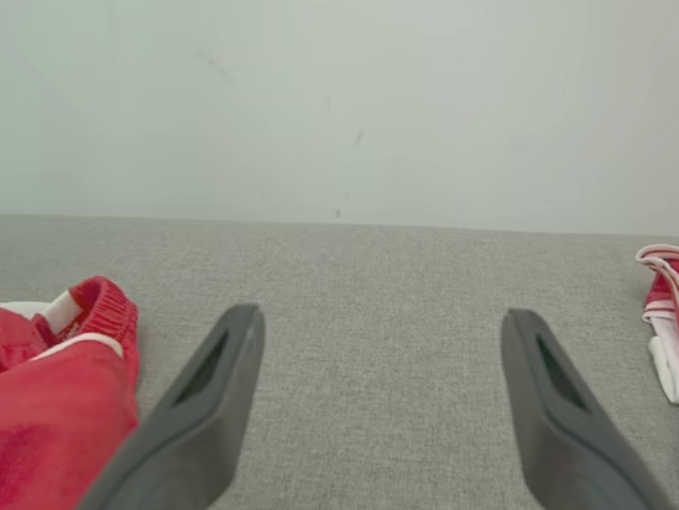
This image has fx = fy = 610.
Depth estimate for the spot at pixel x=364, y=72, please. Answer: It's roughly 644mm from the lens.
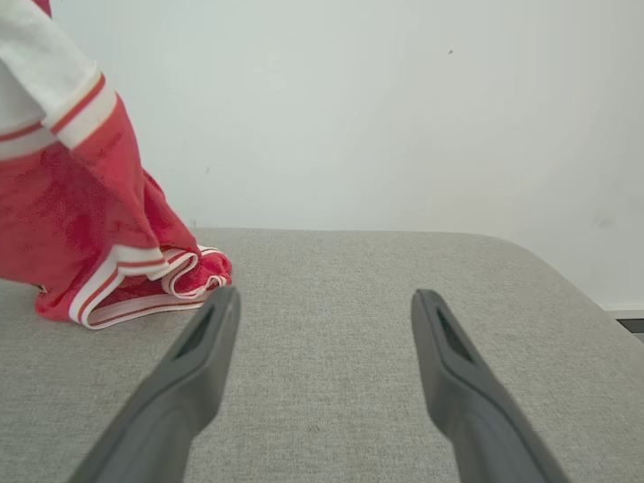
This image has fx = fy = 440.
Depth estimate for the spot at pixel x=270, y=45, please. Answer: It's roughly 643mm from the lens.
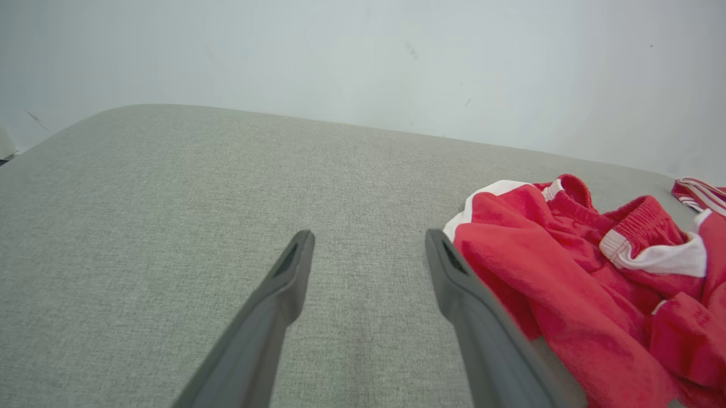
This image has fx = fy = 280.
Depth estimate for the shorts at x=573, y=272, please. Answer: It's roughly 168mm from the lens.
